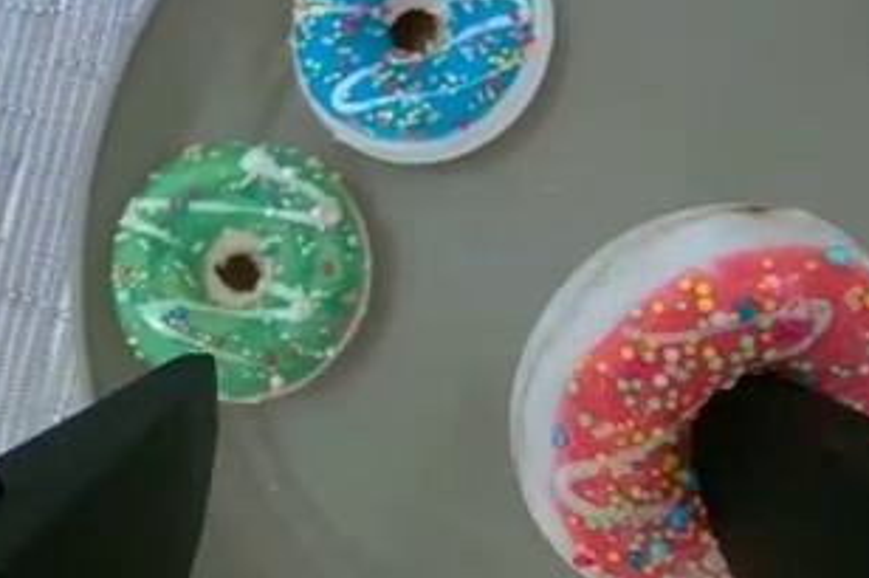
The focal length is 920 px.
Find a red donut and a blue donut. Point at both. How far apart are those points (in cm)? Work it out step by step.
Red donut: pixel (729, 291), depth ≈ 9.0 cm
Blue donut: pixel (421, 4), depth ≈ 17.2 cm
Difference across the image ≈ 5.6 cm
Depth difference = 17.2 - 9.0 = 8.2 cm
Distance = √(difference across the image² + depth difference²) = √(5.6² + 8.2²) = 9.9 cm
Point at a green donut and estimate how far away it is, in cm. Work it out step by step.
Position in the image: (241, 243)
Opposite edges: (241, 145), (241, 401)
Size in the image = 401 - 145 = 256 px
True size ≈ 4.7 cm
Depth = focal length · true size / size in the image = 920 · 4.7 / 256 = 16.9 cm
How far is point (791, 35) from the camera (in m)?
0.163
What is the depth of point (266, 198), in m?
0.168
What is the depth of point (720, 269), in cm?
9.1
